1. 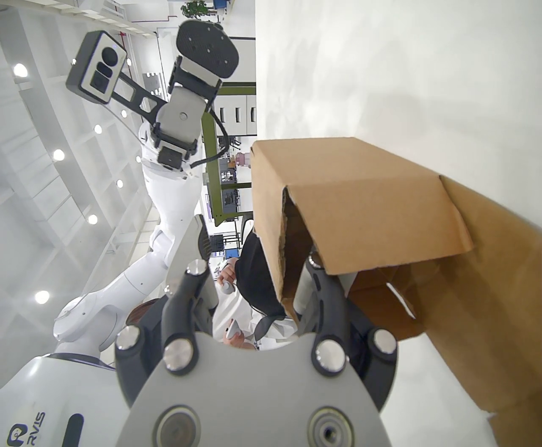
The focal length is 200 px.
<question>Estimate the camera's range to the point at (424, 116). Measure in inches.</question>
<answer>Around 4 inches</answer>
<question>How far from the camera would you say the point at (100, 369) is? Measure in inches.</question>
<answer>Around 14 inches</answer>
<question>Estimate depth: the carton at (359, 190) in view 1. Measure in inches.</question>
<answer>Around 3 inches</answer>
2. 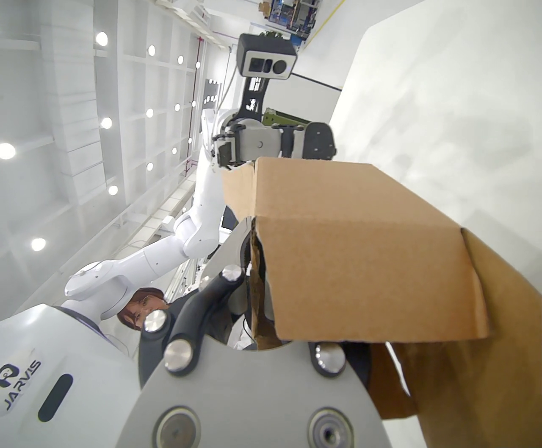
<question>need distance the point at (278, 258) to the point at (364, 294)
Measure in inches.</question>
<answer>Around 1 inch</answer>
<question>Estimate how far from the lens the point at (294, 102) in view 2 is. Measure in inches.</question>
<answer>Around 53 inches</answer>
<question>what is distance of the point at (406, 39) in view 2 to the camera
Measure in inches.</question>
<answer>Around 10 inches</answer>
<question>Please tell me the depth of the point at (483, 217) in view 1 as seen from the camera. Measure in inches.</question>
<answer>Around 3 inches</answer>
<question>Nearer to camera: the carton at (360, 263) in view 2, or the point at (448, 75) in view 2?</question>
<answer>The carton at (360, 263) in view 2</answer>
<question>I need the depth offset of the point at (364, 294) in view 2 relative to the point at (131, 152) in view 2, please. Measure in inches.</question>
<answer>Around -177 inches</answer>
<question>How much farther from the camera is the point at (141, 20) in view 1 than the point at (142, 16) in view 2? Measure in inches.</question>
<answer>23 inches</answer>
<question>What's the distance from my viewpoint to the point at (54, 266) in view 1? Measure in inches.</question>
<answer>Around 131 inches</answer>
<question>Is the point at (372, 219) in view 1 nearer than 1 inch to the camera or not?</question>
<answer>No</answer>
